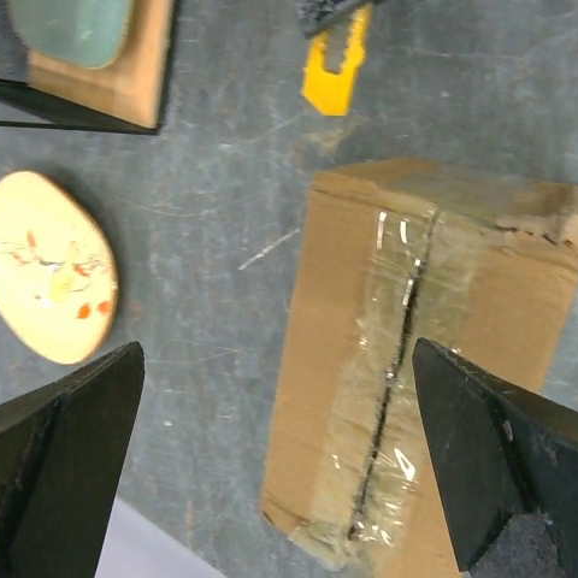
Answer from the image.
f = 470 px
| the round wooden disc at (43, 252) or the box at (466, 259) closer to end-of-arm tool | The box. |
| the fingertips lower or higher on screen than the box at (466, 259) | Lower. |
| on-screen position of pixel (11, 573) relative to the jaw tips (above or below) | Below. |
